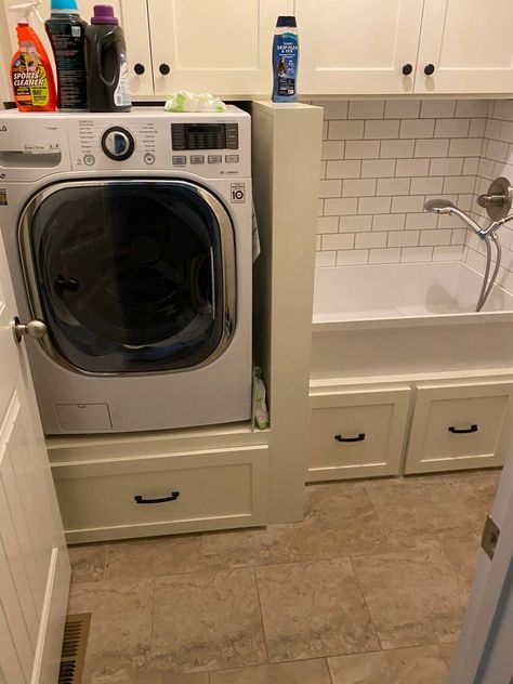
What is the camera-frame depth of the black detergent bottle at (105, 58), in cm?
141.6
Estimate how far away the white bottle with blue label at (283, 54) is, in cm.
157.8
